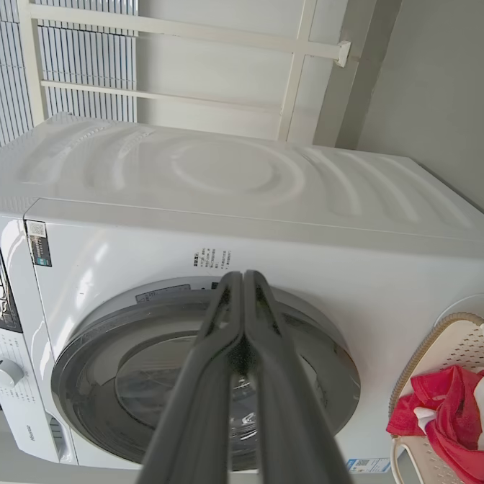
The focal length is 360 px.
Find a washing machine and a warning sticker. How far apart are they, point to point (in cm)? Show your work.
Washing machine: pixel (96, 225), depth ≈ 43.9 cm
Warning sticker: pixel (212, 258), depth ≈ 46.3 cm
Gap across the image ≈ 14.7 cm
Depth gap = 46.3 - 43.9 = 2.4 cm
Distance = √(gap across the image² + depth gap²) = √(14.7² + 2.4²) = 14.9 cm
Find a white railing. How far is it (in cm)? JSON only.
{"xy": [298, 45], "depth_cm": 118.4}
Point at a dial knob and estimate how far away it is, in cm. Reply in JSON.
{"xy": [3, 373], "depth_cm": 60.0}
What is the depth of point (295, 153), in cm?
80.3
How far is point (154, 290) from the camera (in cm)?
48.7
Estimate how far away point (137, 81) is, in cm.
129.3
